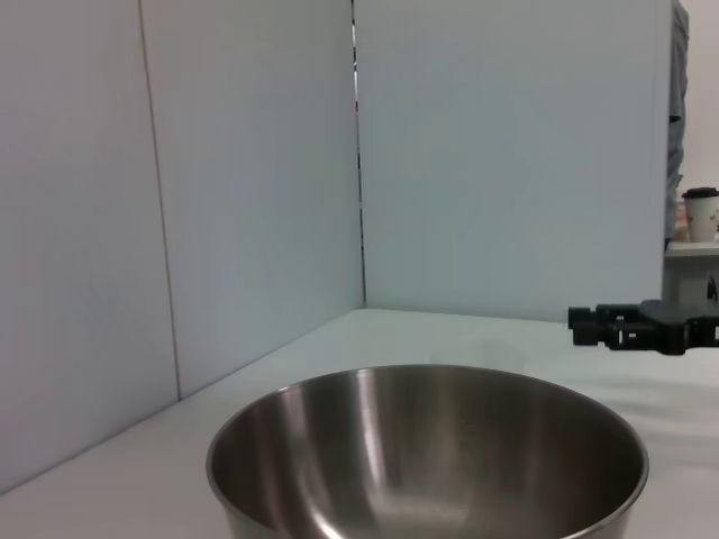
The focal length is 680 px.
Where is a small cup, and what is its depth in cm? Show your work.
Pixel: (699, 215)
Edge pixels: (700, 188), (700, 241)
Size in the image = 241 - 188 = 53 px
Actual size: about 12.9 cm
Depth = focal length * actual size / size in the image = 680 * 12.9 / 53 = 165.5 cm
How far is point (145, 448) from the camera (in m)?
0.565
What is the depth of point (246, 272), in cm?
74.6
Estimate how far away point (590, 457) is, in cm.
36.9
